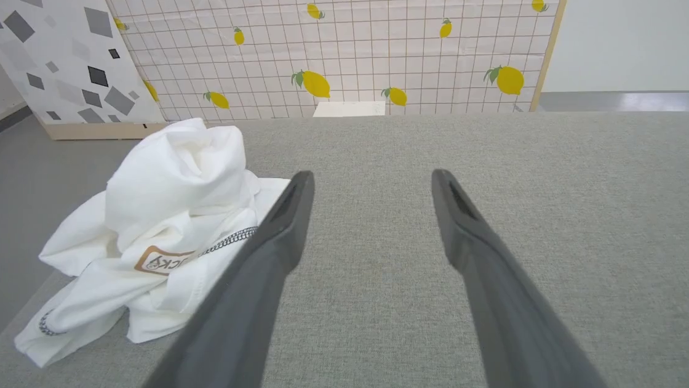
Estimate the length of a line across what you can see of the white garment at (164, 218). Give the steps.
Physical size ~ 21.7 cm
Edges: (57, 359), (235, 127)
Size in the image = sqrt((235 - 57)**2 + (359 - 127)**2) = 292 px
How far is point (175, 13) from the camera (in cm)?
84.4
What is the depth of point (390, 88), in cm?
94.3
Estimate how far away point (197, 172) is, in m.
0.194
